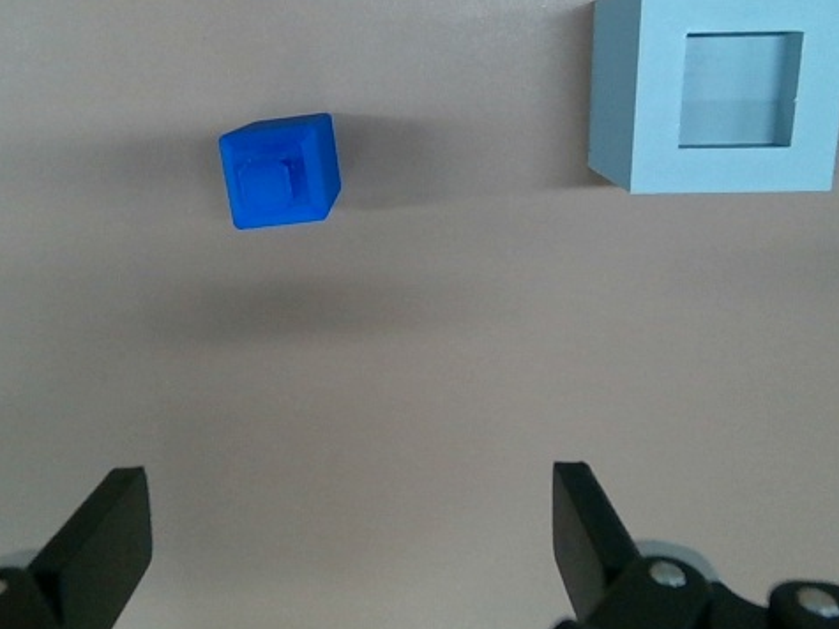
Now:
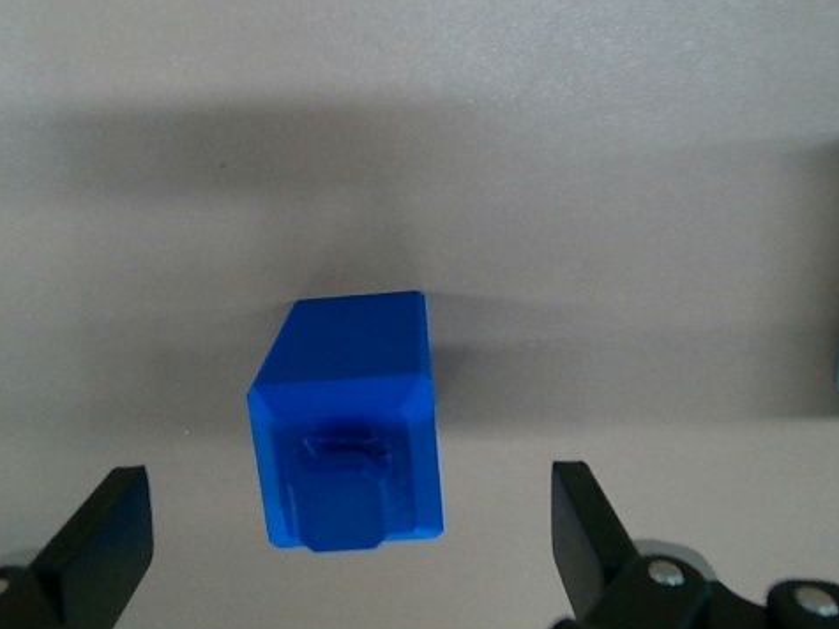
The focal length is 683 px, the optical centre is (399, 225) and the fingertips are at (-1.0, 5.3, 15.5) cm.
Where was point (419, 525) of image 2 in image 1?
[312, 211]
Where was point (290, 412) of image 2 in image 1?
[241, 147]
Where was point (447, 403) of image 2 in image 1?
[349, 187]
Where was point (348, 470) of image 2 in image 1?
[269, 165]
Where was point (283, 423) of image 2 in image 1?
[238, 154]
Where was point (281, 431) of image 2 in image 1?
[237, 159]
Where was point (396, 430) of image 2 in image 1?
[297, 156]
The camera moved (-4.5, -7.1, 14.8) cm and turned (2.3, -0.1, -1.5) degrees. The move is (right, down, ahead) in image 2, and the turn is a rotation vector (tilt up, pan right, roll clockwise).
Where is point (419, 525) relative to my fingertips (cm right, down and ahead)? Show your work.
In image 1: (312, 211)
Lens distortion: small
Corrected for the turn = (312, 211) rotated by (-2.3, 0.1, 1.5) degrees = (313, 236)
Shift in y = 236 − 525 = -289 px
Pixels from centre = 236 − 225 = 11 px
Depth = (focal length × move down − pixels from centre × move ahead) ÷ shift = (683 × (-7.1) − 11 × 14.8) ÷ (-289) = (-4849.3 − 162.8) ÷ (-289) = -5012.1 ÷ (-289) = 17.3 cm
Right of the camera = (x − centre x) × depth ÷ focal length = (419 − 399) × 17.3 ÷ 683 = 0.5 cm
Down from the camera = (y − centre y) × depth ÷ focal length = (525 − 225) × 17.3 ÷ 683 = 7.6 cm
From the fingertips = (right, down, depth) − fingertips = (0.5, 7.6, 17.3) − (-1.0, 5.3, 15.5) = (1.5, 2.3, 1.8) cm
Between the fingers? no
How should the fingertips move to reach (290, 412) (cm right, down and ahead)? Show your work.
In image 1: (241, 147)
Lens distortion: small
Corrected for the turn = (241, 147) rotated by (-2.3, 0.1, 1.5) degrees = (245, 171)
Shift in y = 171 − 412 = -241 px
Pixels from centre = 171 − 225 = -54 px
Depth = (focal length × move down − pixels from centre × move ahead) ÷ shift = (683 × (-7.1) − (-54) × 14.8) ÷ (-241) = (-4849.3 − (-799.2)) ÷ (-241) = -4050.1 ÷ (-241) = 16.8 cm
Right of the camera = (x − centre x) × depth ÷ focal length = (290 − 399) × 16.8 ÷ 683 = -2.7 cm
Down from the camera = (y − centre y) × depth ÷ focal length = (412 − 225) × 16.8 ÷ 683 = 4.6 cm
From the fingertips = (right, down, depth) − fingertips = (-2.7, 4.6, 16.8) − (-1.0, 5.3, 15.5) = (-1.7, -0.7, 1.3) cm
Between the fingers? maybe
